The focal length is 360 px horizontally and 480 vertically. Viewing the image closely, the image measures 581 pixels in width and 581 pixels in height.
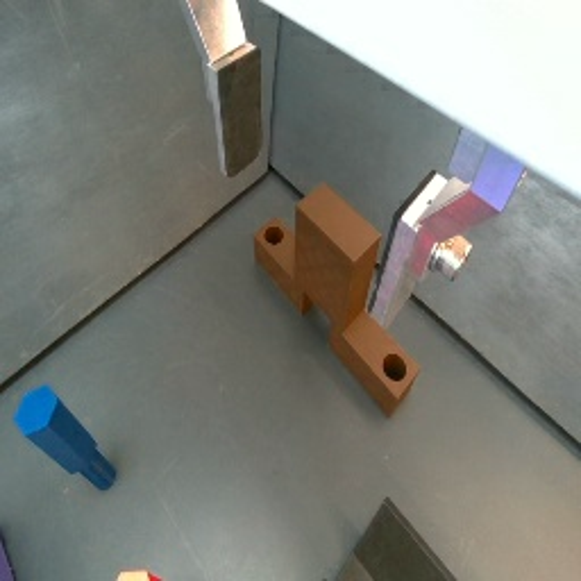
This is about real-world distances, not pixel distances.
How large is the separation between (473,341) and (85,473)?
0.325 m

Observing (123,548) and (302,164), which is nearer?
(123,548)

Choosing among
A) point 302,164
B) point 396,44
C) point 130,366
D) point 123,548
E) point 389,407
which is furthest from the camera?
point 302,164

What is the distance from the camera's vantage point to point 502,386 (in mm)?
313

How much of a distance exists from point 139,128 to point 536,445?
16.52 inches

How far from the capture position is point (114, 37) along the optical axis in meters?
0.338

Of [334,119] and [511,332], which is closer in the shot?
[511,332]

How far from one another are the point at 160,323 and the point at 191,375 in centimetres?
5.6

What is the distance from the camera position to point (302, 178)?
0.418m

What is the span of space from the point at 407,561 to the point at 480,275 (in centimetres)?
19.6

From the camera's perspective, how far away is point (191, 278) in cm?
36.8

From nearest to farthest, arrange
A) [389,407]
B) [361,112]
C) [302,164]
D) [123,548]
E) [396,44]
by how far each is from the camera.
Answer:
[396,44]
[123,548]
[389,407]
[361,112]
[302,164]

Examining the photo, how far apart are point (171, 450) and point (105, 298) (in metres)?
0.137

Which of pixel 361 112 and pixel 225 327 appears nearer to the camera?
pixel 225 327

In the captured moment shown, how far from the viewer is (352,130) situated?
0.382 m

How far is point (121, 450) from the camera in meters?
0.286

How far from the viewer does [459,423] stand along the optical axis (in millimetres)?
298

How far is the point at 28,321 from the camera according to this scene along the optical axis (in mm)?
312

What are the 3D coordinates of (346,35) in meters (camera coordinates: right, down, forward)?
(0.014, -0.044, 0.080)

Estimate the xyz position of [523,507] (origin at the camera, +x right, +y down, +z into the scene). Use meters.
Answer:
(0.182, 0.122, 0.268)

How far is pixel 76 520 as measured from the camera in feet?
0.858

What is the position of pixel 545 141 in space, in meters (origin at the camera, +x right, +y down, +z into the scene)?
(0.047, -0.020, 0.062)

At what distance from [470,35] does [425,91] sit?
1.1 cm
